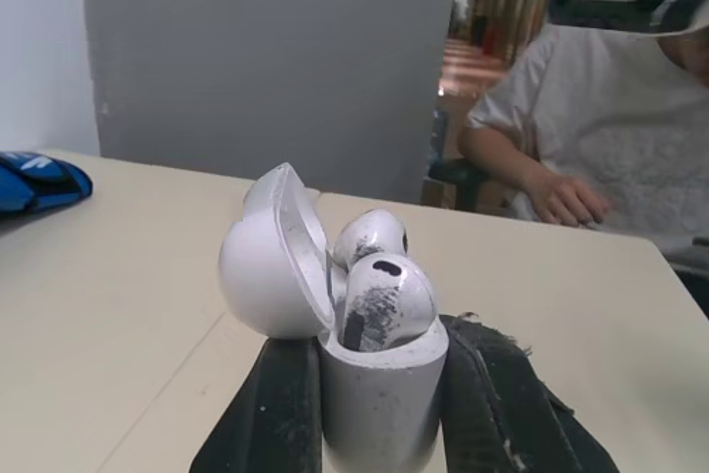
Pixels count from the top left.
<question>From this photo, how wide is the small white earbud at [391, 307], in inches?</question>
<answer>About 0.5 inches, judging by the image.</answer>
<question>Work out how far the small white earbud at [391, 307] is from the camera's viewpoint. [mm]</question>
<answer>80 millimeters or so.</answer>
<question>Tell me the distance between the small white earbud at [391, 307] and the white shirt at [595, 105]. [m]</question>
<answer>Close to 0.977 meters.</answer>
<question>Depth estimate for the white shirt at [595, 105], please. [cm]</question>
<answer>I'd say 90.7 centimeters.</answer>
